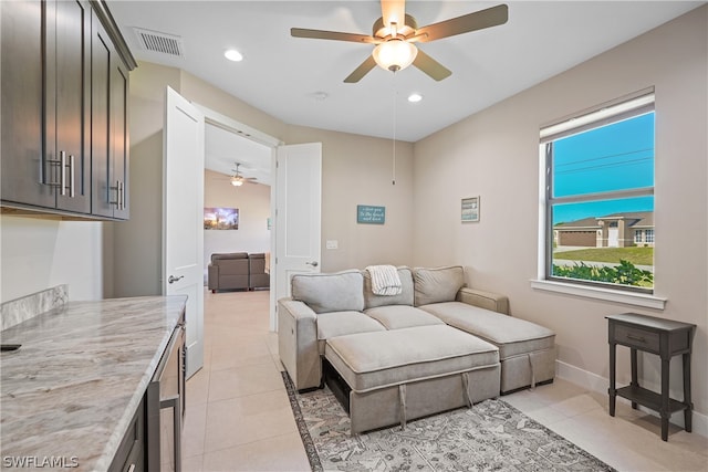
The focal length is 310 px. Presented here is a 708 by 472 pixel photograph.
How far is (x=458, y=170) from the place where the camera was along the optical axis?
409 centimetres

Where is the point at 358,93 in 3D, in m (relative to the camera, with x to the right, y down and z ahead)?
(0.05, -1.50, 3.31)

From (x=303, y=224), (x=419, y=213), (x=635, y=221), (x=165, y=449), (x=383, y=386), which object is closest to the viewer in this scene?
(x=165, y=449)

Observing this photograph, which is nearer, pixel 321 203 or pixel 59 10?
pixel 59 10

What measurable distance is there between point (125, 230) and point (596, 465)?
364 cm

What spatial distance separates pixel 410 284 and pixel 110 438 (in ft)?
10.5

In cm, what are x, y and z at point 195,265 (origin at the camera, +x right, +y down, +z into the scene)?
(-148, 28, 293)

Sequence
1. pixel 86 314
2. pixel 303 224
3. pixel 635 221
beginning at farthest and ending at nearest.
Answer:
pixel 303 224, pixel 635 221, pixel 86 314

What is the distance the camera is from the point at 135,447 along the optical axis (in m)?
0.90

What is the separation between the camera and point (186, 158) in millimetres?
2764

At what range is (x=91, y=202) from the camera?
56.9 inches

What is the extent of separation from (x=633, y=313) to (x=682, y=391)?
1.76ft

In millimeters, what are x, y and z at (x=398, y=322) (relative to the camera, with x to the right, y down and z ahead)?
(412, 794, 2895)

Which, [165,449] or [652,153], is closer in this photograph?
[165,449]

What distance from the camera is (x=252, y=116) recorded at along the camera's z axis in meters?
3.68

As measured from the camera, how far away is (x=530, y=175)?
3.13m

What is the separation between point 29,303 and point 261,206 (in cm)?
807

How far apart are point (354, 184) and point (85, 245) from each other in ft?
10.6

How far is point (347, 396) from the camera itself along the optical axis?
230 centimetres

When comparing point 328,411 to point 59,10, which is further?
point 328,411

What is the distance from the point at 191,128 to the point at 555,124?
3312 millimetres

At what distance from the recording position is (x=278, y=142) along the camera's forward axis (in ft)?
13.5

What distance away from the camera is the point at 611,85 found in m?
2.48
